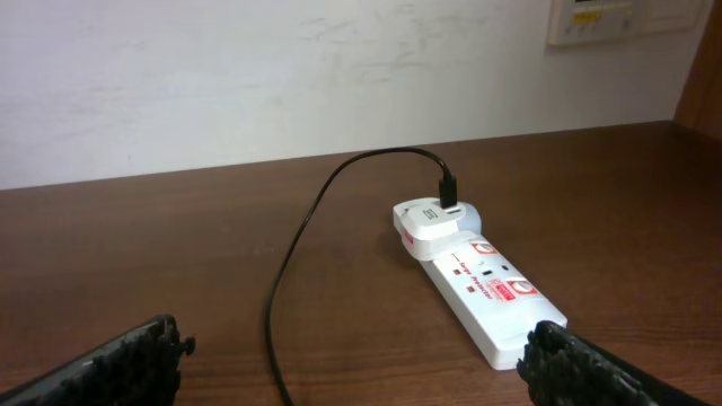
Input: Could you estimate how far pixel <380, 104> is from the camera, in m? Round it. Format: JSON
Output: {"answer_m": 0.58}
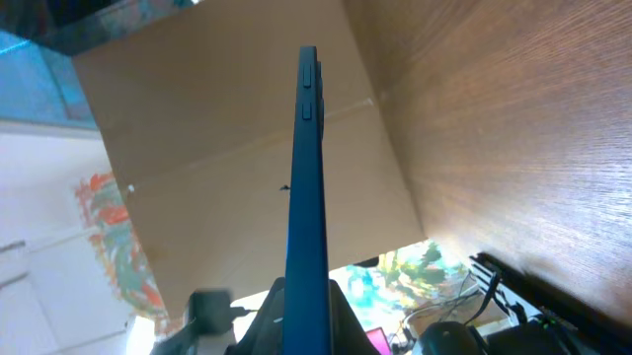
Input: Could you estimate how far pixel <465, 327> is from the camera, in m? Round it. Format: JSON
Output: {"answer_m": 0.34}
